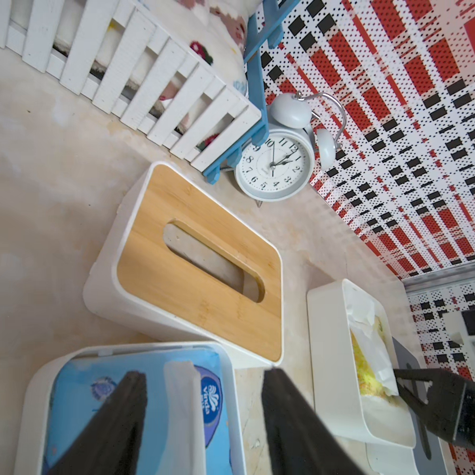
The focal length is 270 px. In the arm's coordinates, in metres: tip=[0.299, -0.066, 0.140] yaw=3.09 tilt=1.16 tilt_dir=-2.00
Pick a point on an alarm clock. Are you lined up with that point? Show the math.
Alarm clock: at (276, 165)
Where the gripper would land if lowered straight down: (78, 398)
Gap right in the image ≈ 0.171 m
Gap up in the image ≈ 0.250 m
Image right, in the arm's axes = (cos(yaw), sin(yaw)) = (cos(3.09), sin(3.09)) = (-0.999, 0.052)
Image up, in the arm's axes = (-sin(yaw), cos(yaw)) = (-0.052, -0.999)
Move = gap right × image right + gap up × image up = 0.171 × (-0.999, 0.052) + 0.250 × (-0.052, -0.999) = (-0.184, -0.241) m
Goal = tip + move = (0.299, -0.066) + (-0.184, -0.241) = (0.115, -0.307) m
Length of the move = √((-0.184)² + (-0.241)²) = 0.303 m
Lined up (within 0.02 m)? 0.303 ≥ 0.02, so no
